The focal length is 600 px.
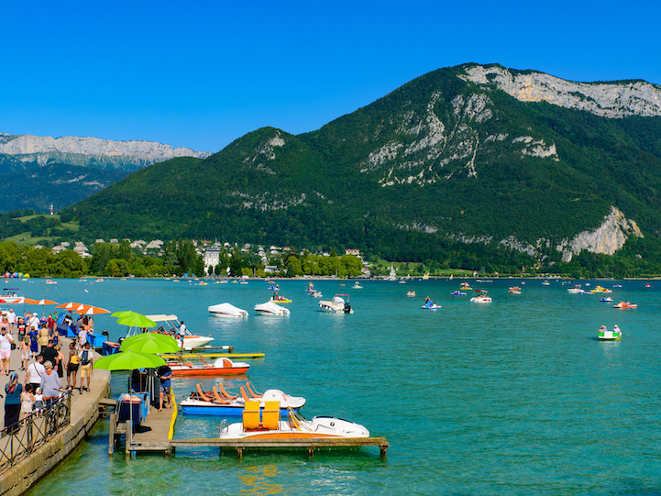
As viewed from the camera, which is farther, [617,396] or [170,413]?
[617,396]

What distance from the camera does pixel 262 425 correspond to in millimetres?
22932

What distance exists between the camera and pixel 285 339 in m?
60.3

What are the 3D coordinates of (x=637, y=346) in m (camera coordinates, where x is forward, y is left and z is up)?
(60.12, -30.62, -9.81)

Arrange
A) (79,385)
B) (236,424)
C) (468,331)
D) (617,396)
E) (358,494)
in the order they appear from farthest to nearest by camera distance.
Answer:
(468,331) → (617,396) → (79,385) → (236,424) → (358,494)

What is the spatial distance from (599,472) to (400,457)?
7069 millimetres

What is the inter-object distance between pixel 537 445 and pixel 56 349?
2221 centimetres

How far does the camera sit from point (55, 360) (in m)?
28.4

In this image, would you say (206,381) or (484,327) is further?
(484,327)

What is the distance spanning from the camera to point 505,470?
21478 mm

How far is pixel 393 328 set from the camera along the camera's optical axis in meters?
73.6

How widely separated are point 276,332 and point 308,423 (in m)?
43.7

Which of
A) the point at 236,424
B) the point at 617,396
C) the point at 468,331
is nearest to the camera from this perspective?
the point at 236,424

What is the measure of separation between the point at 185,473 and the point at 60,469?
411 cm

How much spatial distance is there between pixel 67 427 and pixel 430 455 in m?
13.3

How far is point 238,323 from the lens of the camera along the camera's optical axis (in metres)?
77.9

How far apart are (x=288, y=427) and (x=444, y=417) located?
9.07m

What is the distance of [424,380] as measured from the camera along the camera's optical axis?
38.8 m

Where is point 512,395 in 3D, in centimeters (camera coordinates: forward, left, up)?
(3410, -1028, -838)

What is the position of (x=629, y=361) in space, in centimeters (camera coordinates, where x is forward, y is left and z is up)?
(4913, -2436, -929)

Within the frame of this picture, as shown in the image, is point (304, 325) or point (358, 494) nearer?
point (358, 494)

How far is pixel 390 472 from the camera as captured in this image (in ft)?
68.9

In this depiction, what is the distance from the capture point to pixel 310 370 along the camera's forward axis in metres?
41.5
